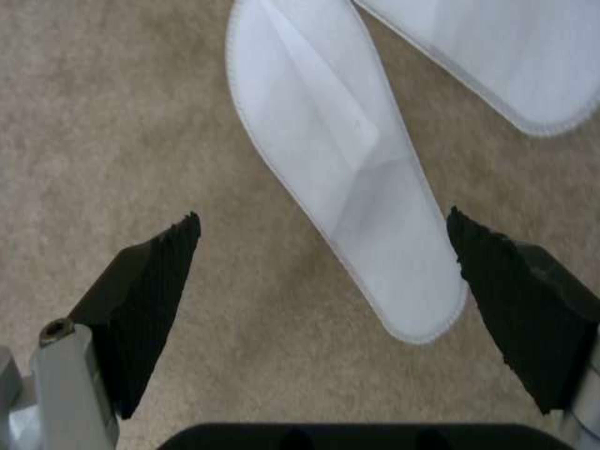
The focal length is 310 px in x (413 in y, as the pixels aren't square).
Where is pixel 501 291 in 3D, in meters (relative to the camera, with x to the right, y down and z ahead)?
(0.063, 0.016, 0.095)

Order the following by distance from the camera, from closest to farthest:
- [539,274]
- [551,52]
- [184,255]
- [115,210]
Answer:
[539,274], [184,255], [551,52], [115,210]

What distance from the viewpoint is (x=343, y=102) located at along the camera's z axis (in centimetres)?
25.0

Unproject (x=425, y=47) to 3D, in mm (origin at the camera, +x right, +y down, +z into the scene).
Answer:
(98, -105, 239)

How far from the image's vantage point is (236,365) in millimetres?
322

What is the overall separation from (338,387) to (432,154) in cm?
19.8

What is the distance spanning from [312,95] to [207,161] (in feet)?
0.34

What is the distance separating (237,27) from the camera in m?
0.24

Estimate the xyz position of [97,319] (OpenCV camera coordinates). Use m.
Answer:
(-0.049, 0.017, 0.073)

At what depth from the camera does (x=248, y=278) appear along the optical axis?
0.978 feet

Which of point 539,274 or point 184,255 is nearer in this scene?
point 539,274

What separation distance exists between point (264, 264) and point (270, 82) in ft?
0.41

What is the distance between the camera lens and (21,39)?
0.26 m

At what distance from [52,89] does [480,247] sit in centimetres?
33.7

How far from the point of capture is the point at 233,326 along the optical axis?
311 mm

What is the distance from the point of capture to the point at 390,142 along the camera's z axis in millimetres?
256

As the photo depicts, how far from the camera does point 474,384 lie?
1.015ft

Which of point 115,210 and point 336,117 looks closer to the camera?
point 336,117

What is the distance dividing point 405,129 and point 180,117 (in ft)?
0.64

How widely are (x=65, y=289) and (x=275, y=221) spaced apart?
8.99 inches

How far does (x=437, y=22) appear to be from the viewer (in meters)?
0.23

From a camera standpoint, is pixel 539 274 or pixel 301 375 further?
pixel 301 375

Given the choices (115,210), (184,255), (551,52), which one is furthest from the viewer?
(115,210)
